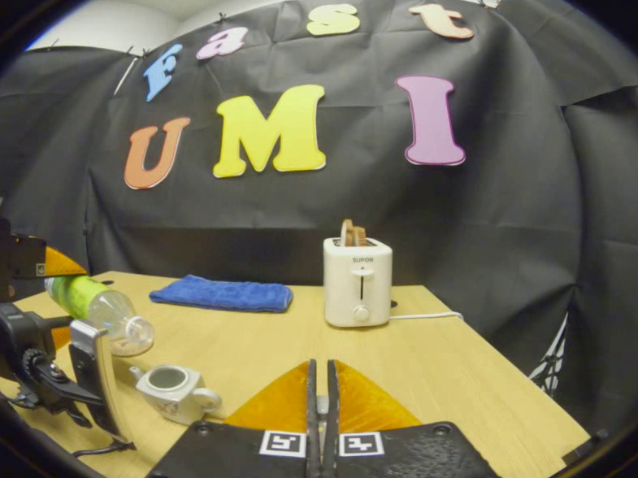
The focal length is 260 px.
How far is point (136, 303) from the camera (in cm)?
50.7
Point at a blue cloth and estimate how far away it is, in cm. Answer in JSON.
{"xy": [196, 292], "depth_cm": 58.4}
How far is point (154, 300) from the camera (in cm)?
53.2
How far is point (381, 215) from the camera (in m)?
0.66
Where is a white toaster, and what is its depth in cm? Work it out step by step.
Location: (358, 265)
Endpoints: (323, 282), (391, 282)
Apparent span = 391 − 323 = 68 px
True span ≈ 12.4 cm
Depth = focal length × true span / apparent span = 260 × 12.4 / 68 = 47.4 cm
